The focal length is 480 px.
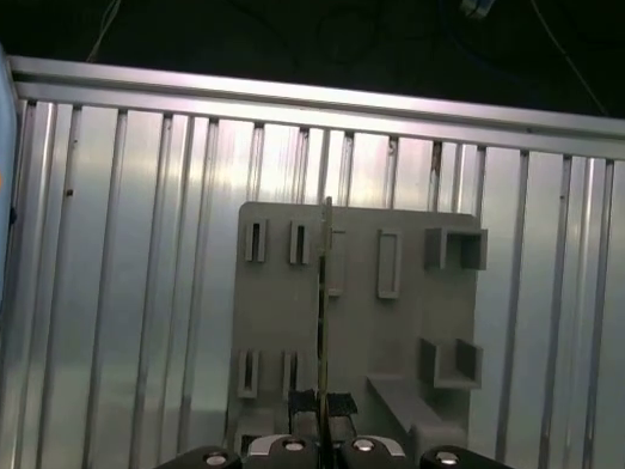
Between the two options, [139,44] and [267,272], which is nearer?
[267,272]

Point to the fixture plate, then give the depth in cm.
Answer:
(361, 333), 40.8 cm

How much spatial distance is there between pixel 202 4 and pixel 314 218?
41.76 inches

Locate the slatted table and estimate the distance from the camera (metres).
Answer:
(124, 297), 0.399 metres

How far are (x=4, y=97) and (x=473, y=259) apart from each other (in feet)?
1.317

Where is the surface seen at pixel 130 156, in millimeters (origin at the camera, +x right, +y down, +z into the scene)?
(-158, -68, 403)

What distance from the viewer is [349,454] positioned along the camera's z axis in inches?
4.38

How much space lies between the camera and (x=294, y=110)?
0.415 metres

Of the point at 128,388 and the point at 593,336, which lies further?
the point at 593,336

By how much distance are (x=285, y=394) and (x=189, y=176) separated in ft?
0.653

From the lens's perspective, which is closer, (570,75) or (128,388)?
(128,388)

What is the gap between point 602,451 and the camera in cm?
43.0

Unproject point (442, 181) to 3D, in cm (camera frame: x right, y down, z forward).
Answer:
(11.5, -4.7, 42.4)

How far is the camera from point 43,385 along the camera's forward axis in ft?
1.285

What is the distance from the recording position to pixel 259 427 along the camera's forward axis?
36.9 cm

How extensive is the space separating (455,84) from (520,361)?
1.016 metres

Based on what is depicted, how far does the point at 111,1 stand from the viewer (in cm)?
121.4

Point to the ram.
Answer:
[325,297]

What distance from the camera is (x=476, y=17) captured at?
129.0 cm

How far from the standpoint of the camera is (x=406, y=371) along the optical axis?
1.345 ft
